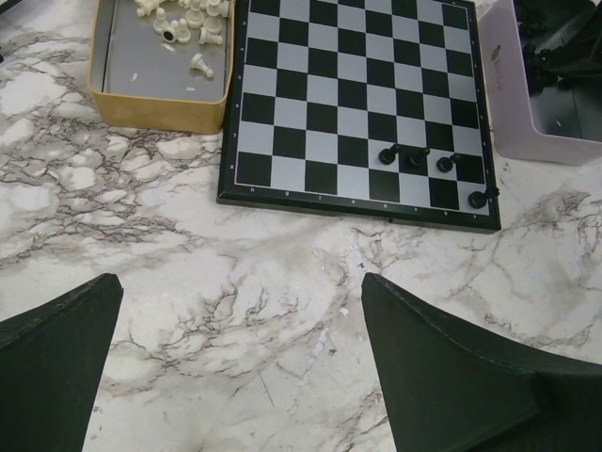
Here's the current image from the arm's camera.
(1) Is the board located at <356, 82> on the gripper's right or left side?
Solution: Right
(2) Moving forward 30 inches along where it's aimed, does the hand stay short of the board located at <356, 82>? Write 1 for yes and 0 for no.
Solution: 0
